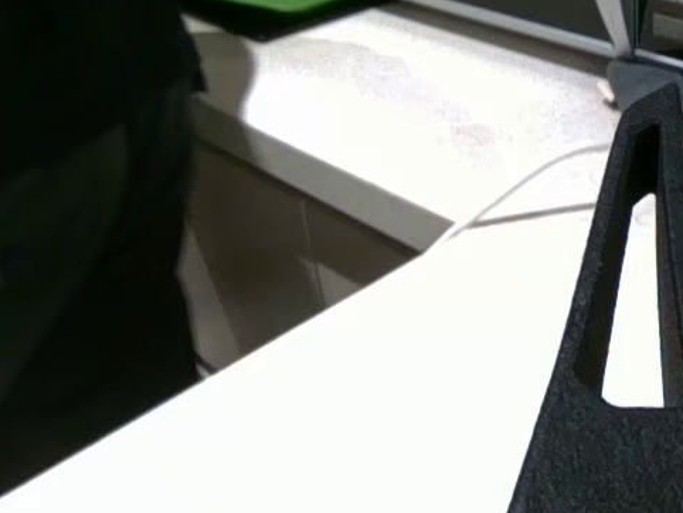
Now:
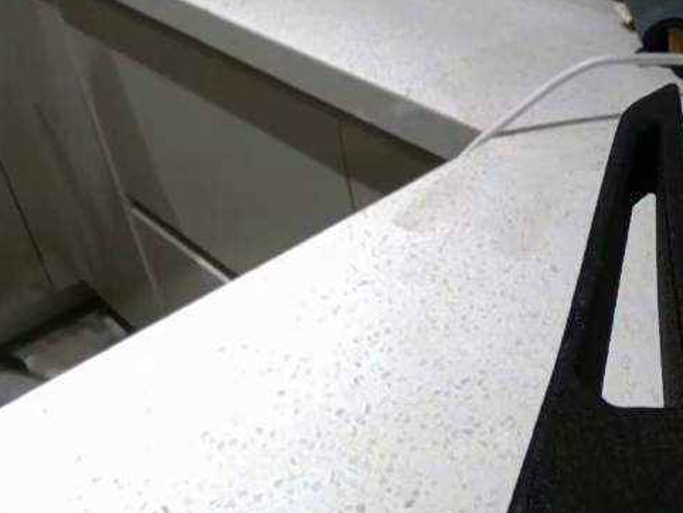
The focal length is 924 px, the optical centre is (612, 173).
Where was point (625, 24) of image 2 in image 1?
[608, 103]
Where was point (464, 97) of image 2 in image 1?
[439, 183]
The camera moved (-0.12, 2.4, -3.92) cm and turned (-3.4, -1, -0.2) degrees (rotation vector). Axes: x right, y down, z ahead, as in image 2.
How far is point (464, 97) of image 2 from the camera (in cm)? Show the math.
Same point in image 1: (439, 183)
Lens distortion: small
Without the rotation = (439, 183) rotated by (3.4, 1, 0.2) degrees = (456, 128)
Parallax in y = 128 - 97 = 31 px
Pixels from centre = 128 - 173 = -45 px
Depth = (focal length · move down - pixels from centre · move ahead) / parallax = (924 · 2.4 - (-45) · (-3.92)) / 31 = (2217.6 - 176.4) / 31 = 2041.2 / 31 = 65.8 cm
